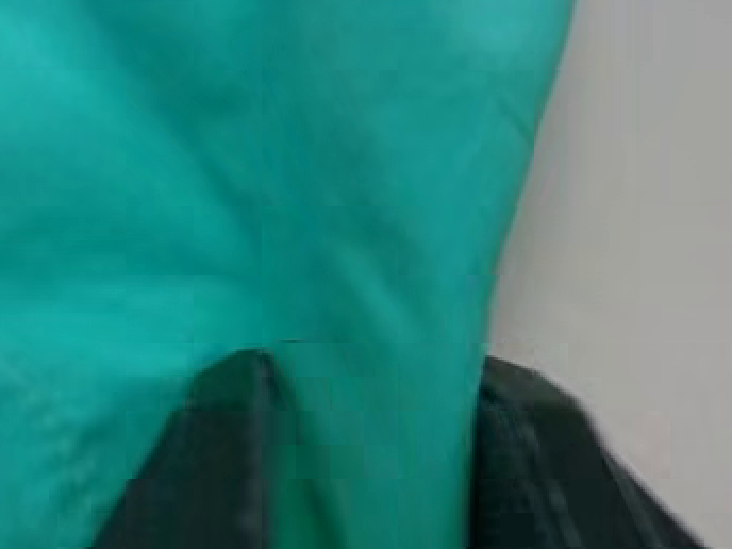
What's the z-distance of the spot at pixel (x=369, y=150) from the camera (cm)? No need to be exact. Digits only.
8
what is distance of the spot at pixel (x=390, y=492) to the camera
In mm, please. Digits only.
79
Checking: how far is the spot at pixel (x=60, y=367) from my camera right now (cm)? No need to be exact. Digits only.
8
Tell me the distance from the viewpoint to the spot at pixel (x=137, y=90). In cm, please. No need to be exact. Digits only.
10
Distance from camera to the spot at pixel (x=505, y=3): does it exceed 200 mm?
no
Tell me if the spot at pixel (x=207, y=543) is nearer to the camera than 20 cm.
yes
